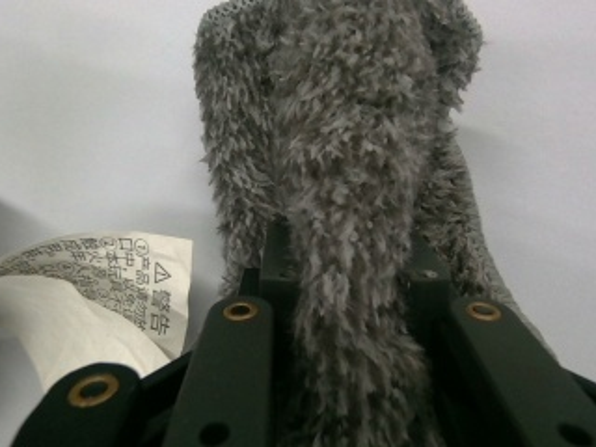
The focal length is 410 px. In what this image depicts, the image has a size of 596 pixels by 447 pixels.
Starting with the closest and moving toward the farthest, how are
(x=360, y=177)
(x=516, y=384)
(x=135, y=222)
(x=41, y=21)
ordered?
(x=516, y=384) < (x=360, y=177) < (x=135, y=222) < (x=41, y=21)

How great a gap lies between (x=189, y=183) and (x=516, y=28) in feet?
0.398

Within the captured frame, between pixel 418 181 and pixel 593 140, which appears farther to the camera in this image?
pixel 593 140

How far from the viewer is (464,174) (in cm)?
10.6

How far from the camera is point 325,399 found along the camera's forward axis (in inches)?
2.76

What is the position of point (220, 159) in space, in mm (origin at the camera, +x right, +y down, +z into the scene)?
(-20, -16, 104)

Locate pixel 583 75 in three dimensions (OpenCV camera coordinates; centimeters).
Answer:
(8.8, -4.6, 12.3)

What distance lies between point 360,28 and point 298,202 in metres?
0.038

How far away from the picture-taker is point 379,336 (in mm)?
72

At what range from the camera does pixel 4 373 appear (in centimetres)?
12.9

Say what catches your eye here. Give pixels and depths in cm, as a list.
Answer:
- cloth (339,121): 8.0 cm

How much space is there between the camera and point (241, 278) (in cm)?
9.5

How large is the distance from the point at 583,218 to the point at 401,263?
70mm

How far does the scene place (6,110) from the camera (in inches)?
6.60

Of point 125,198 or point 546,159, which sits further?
point 125,198

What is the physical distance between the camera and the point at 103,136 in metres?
0.153

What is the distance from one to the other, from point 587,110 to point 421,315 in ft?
0.303

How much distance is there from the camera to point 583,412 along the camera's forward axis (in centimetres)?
5.0
